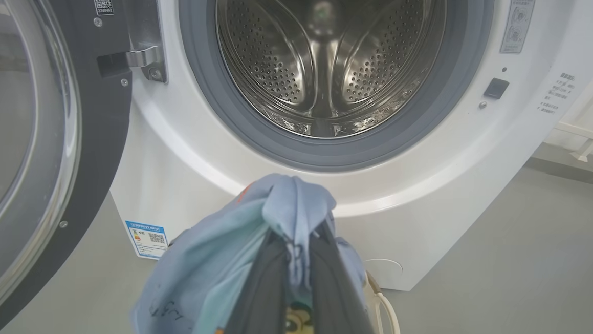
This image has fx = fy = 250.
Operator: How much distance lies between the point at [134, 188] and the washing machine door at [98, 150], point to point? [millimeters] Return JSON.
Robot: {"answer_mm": 155}
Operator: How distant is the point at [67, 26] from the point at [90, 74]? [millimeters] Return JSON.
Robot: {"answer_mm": 38}
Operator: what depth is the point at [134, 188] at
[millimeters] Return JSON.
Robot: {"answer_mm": 375}
